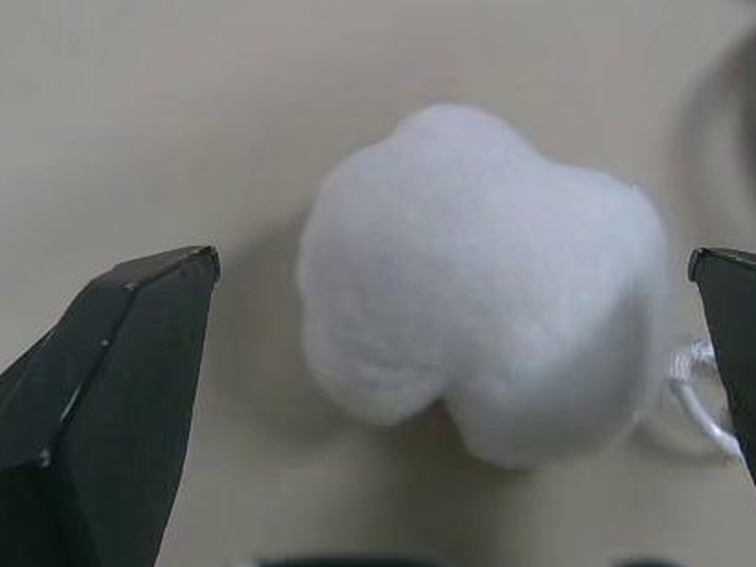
1. How wide do my fingers need to spread to hold the pompom?
5.8 cm
2. Need depth of the pompom from the camera.
10.2 cm
